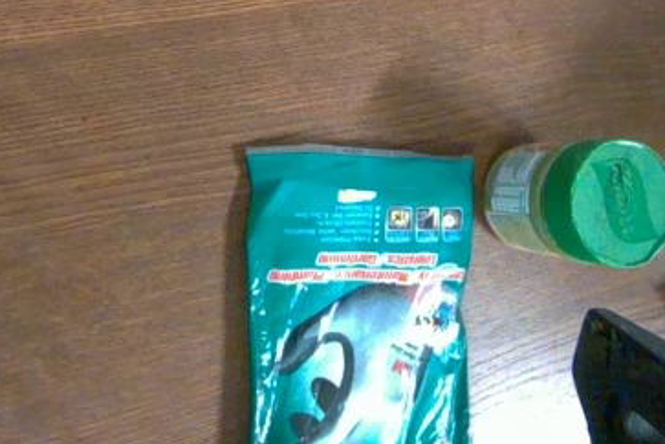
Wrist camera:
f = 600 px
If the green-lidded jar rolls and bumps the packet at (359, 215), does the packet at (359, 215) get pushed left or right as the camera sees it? left
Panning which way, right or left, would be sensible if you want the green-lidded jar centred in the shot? right
